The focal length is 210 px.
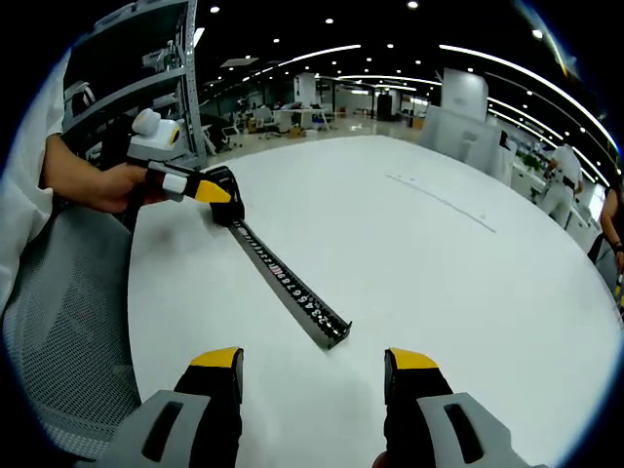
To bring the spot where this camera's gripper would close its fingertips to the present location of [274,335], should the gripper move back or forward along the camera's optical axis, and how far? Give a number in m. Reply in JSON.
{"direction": "forward", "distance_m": 0.044}

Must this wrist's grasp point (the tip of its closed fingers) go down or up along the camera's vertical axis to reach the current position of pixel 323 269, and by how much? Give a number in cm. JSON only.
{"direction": "up", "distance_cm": 3.7}

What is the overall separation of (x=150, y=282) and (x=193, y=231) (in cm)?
12.1

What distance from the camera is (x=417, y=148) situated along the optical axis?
0.67 metres

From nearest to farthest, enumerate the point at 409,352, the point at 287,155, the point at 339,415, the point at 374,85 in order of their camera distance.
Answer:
the point at 409,352, the point at 339,415, the point at 287,155, the point at 374,85

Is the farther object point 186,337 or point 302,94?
point 302,94

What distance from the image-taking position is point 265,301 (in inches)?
7.76

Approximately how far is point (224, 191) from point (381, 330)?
0.27 m

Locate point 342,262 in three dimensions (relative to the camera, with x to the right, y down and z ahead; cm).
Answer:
(3.2, 1.8, 23.6)

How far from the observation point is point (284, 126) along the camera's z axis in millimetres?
4193

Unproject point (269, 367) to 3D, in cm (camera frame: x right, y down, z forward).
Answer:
(-3.7, 9.9, 14.7)

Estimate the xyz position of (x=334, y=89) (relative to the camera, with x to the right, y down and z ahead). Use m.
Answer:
(0.592, -4.637, 4.746)

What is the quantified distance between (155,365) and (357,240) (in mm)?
278

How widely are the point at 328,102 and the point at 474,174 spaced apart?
6.01 meters

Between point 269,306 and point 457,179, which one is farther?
point 457,179

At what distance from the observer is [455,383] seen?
0.12 m

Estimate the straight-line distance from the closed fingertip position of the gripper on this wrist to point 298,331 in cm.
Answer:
5.3

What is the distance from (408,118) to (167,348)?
21.137 feet

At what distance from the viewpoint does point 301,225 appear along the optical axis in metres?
0.29

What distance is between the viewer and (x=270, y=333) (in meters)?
0.17

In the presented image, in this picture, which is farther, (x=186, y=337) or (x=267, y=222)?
(x=267, y=222)

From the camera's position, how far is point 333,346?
6.36 inches

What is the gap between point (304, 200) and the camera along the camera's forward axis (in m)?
0.34

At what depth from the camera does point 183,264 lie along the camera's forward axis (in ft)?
0.76

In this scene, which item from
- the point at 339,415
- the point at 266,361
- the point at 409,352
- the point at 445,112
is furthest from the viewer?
the point at 445,112

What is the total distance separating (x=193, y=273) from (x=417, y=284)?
26.5 cm

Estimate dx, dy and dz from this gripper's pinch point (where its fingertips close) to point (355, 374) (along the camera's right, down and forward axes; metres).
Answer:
(0.029, 0.042, 0.016)
